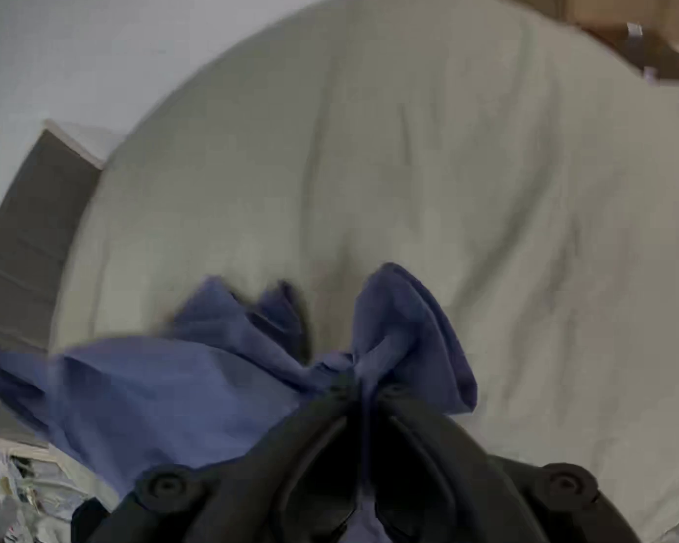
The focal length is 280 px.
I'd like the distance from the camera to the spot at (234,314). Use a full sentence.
The picture puts the spot at (234,314) at a depth of 239 mm.
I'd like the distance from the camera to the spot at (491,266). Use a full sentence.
The picture puts the spot at (491,266) at a depth of 174 mm.
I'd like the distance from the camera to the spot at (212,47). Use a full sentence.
The picture puts the spot at (212,47) at a depth of 657 mm.
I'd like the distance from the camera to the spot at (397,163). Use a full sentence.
The picture puts the spot at (397,163) at a depth of 232 mm.
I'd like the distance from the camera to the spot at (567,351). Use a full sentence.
The picture puts the spot at (567,351) at a depth of 135 mm.
